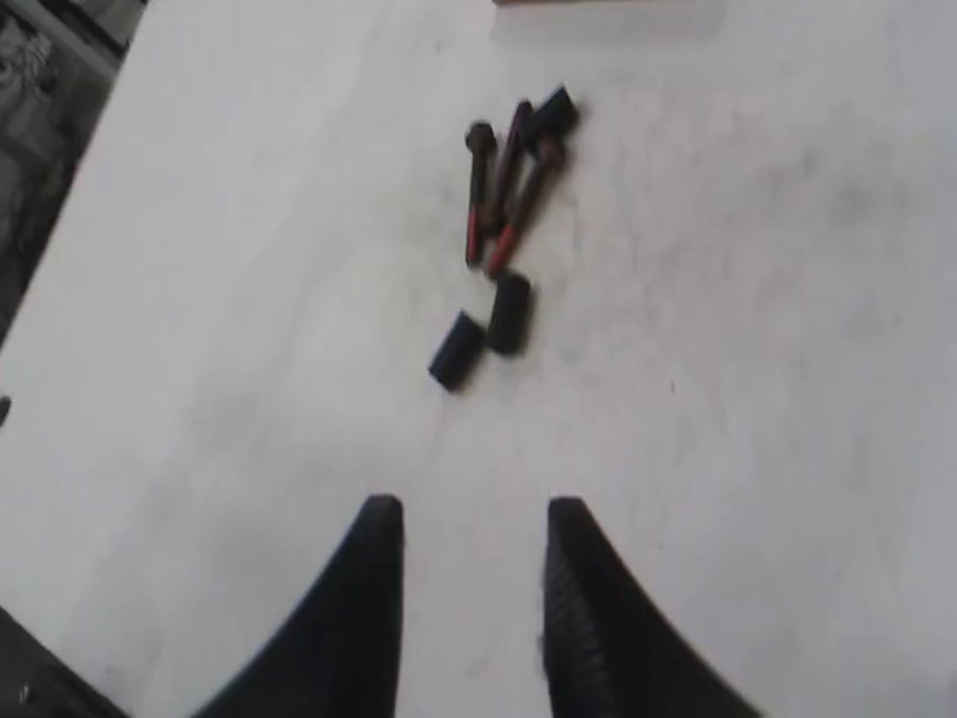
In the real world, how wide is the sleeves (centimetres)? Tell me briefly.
A gripper closing on the sleeves needs an opening of about 1.7 centimeters.
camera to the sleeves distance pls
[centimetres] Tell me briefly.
The sleeves lies at roughly 34.6 centimeters from the camera.
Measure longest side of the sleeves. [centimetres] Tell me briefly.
Along its longest axis, the sleeves measures 3.8 centimeters.
